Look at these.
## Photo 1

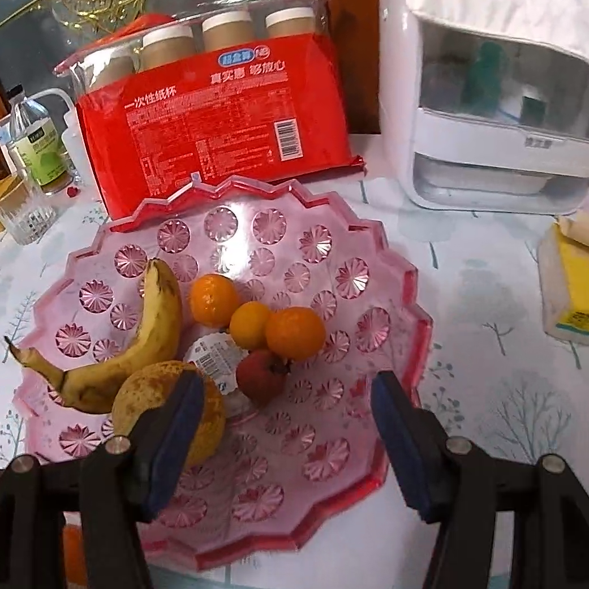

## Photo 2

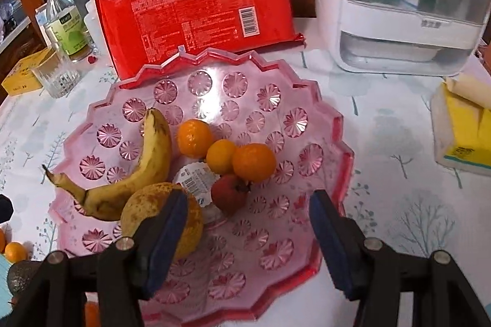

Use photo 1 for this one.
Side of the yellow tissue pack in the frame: right.
